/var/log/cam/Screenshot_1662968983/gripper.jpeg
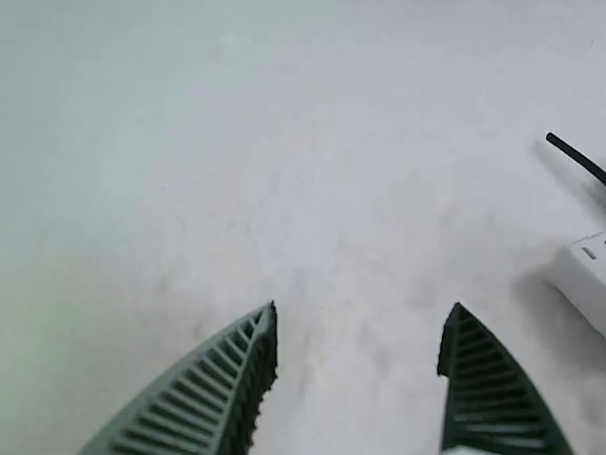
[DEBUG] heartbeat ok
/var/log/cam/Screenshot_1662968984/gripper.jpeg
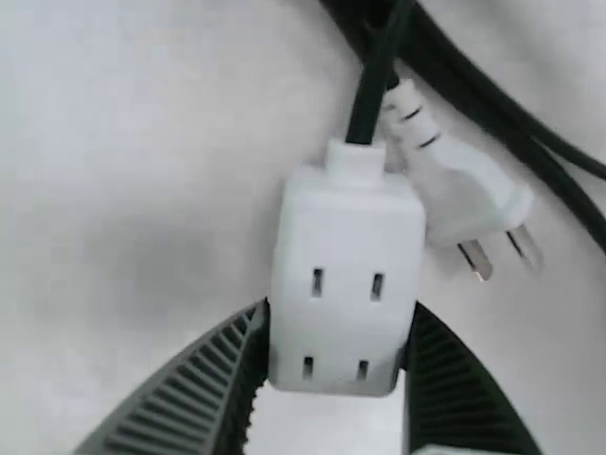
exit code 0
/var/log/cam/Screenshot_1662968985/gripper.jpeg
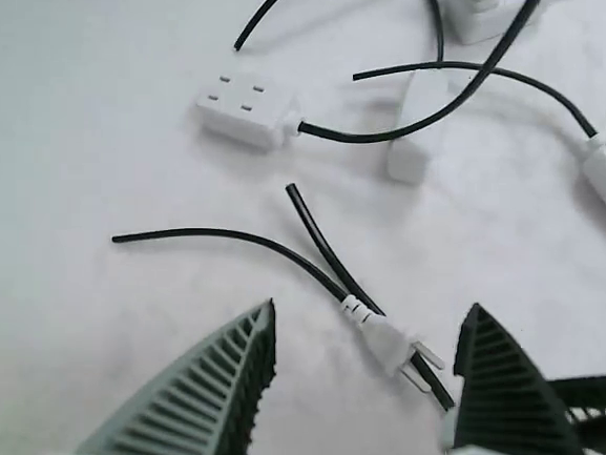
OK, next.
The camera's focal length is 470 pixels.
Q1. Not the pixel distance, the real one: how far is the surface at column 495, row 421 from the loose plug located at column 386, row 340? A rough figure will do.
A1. 12 cm

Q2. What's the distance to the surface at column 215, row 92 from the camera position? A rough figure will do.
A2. 25 cm

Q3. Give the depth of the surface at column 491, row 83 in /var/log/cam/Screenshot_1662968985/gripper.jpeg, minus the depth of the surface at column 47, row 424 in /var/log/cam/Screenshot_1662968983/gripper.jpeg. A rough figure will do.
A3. 6 cm

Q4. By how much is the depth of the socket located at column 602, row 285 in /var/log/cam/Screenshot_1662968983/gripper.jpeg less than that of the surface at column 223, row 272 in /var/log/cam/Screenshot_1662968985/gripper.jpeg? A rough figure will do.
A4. 4 cm

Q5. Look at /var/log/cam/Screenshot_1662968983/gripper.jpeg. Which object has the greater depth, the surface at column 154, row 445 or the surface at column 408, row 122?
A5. The surface at column 408, row 122

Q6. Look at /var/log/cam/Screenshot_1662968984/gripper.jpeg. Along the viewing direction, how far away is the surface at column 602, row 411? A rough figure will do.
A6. 18 cm

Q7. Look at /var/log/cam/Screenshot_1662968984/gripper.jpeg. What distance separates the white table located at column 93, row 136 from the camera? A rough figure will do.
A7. 11 cm

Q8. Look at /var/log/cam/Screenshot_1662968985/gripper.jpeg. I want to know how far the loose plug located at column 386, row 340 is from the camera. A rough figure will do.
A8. 20 cm

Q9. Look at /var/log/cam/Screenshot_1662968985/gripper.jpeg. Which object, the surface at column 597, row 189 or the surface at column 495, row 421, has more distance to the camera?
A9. The surface at column 597, row 189

